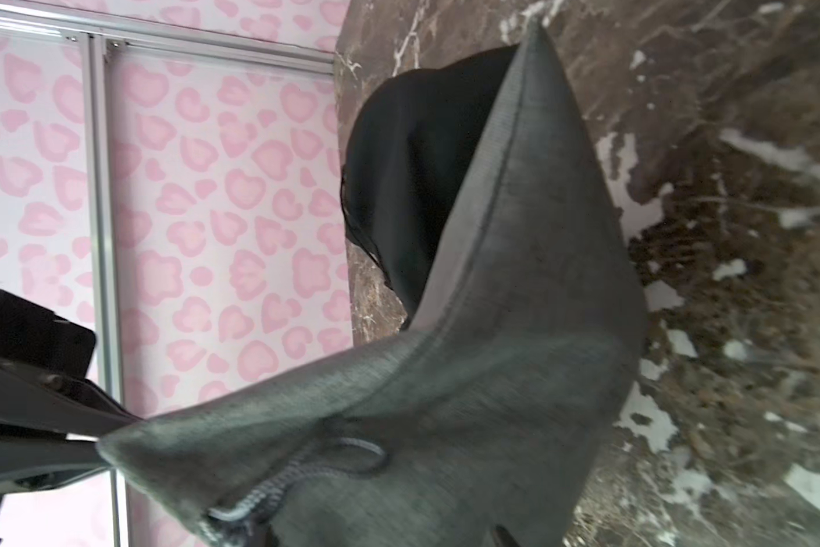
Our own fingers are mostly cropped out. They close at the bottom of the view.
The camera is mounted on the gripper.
Question: Where is the thin grey drawstring at (258, 507) left-right relative to the gripper fingers, and how far?
A. left by 0.037 metres
B. right by 0.037 metres
Answer: A. left by 0.037 metres

Question: Going by the picture from the wrist, should the gripper shift up or shift down to point at the grey pouch at (487, 398)?
A. up
B. down
Answer: A. up

Question: lateral delta fingertips to the grey pouch at (487, 398)
A. left by 0.035 metres
B. right by 0.035 metres
Answer: B. right by 0.035 metres

Question: Robot, how far forward along the gripper's axis is the grey pouch at (487, 398) from your fingertips?
A. 0.065 metres
B. 0.040 metres
Answer: B. 0.040 metres

